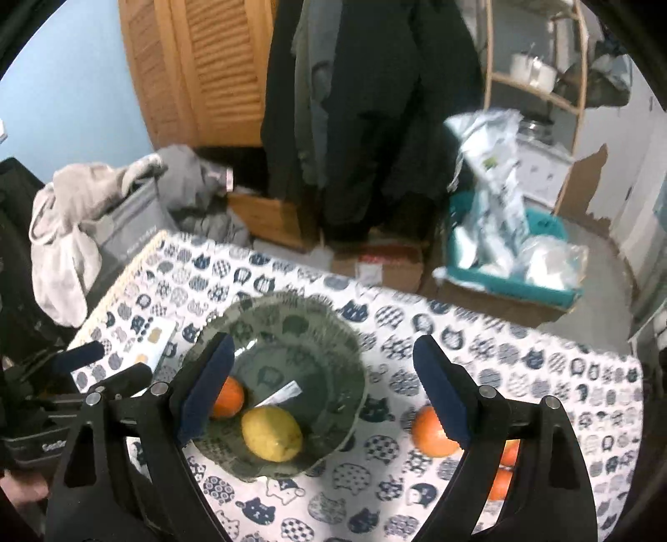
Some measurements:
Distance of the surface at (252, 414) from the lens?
24.1 centimetres
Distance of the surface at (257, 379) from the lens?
32.9 centimetres
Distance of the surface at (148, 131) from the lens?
84.9 centimetres
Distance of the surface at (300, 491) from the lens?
20.9 centimetres
